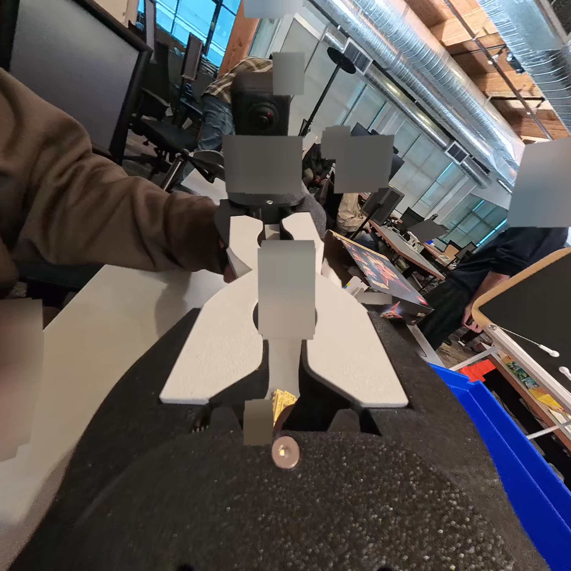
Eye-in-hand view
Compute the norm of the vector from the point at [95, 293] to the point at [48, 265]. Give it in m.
Approx. 0.132 m
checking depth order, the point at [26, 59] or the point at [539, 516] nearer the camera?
The point at [539, 516]
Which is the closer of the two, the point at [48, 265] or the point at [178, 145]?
The point at [48, 265]
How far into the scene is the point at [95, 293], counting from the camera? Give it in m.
Approx. 0.270 m
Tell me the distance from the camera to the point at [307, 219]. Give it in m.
Approx. 0.201 m
